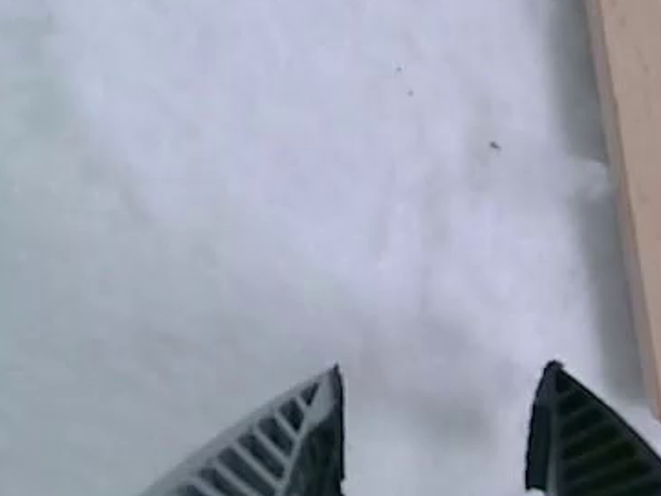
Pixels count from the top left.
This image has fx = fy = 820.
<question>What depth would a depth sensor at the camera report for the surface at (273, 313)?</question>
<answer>14.4cm</answer>
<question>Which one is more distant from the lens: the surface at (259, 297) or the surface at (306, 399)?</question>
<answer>the surface at (259, 297)</answer>
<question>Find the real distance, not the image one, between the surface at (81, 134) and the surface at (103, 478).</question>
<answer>6.1cm</answer>
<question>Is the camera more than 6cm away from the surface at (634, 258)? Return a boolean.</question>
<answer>true</answer>
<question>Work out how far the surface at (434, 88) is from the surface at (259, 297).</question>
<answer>4.7cm</answer>
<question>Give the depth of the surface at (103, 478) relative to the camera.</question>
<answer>15.0cm</answer>
